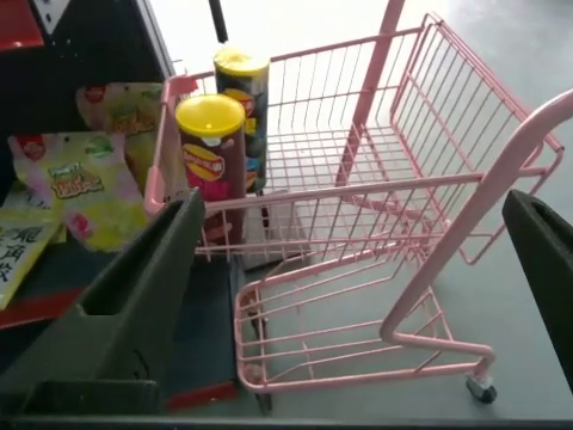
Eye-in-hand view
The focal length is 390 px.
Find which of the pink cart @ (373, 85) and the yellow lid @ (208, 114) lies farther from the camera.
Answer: Looks like the pink cart.
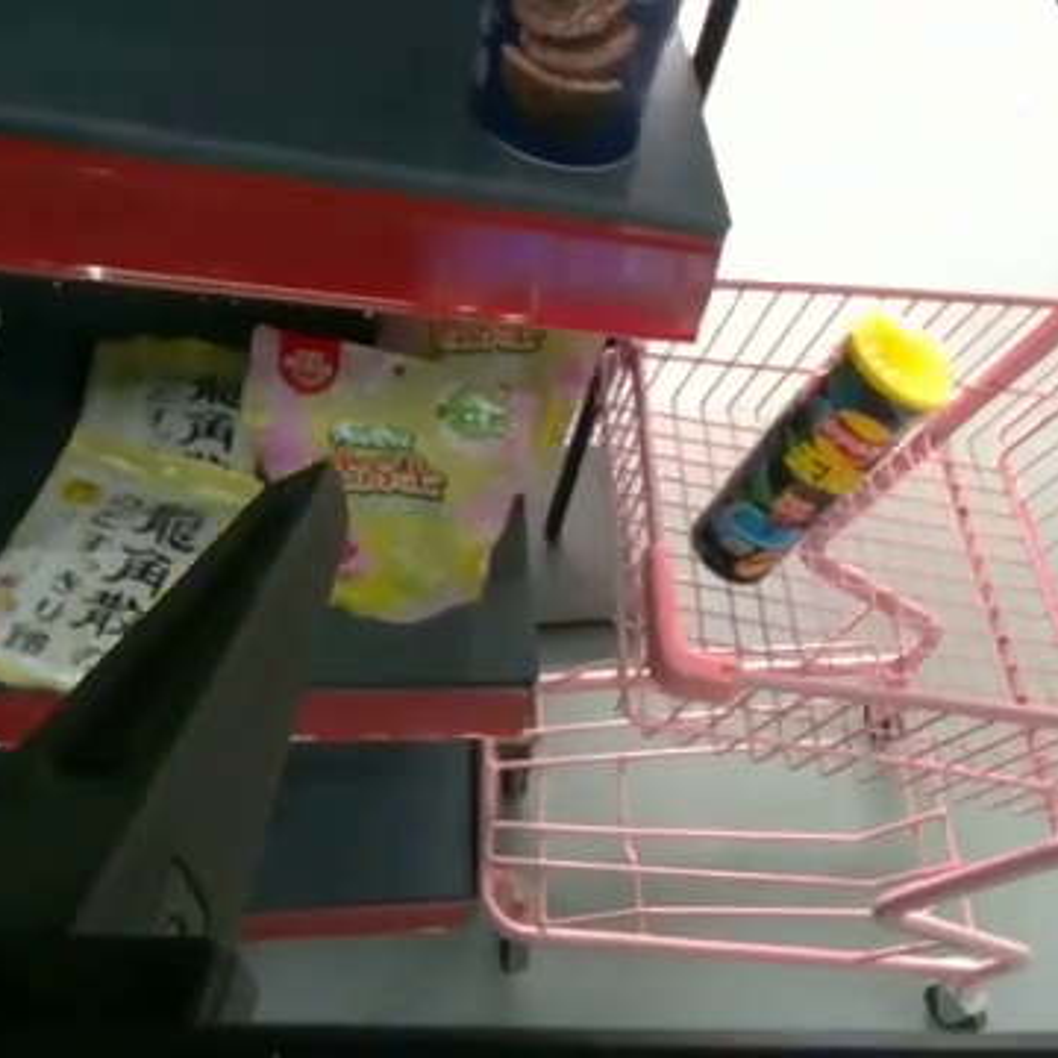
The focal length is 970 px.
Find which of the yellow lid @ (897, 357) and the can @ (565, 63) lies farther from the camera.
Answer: Looks like the yellow lid.
